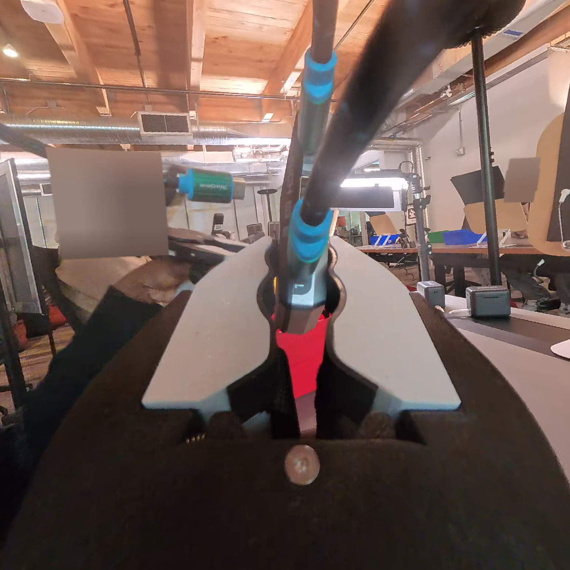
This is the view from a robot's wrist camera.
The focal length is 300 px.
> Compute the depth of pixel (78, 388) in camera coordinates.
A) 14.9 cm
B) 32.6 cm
B)
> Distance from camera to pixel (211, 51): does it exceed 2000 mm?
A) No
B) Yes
B)
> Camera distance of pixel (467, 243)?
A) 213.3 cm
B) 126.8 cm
A)
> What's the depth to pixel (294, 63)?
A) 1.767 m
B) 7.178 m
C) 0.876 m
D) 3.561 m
D)
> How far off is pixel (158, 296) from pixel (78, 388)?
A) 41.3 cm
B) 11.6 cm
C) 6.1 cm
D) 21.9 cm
B)
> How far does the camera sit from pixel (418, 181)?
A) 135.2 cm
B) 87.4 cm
B)
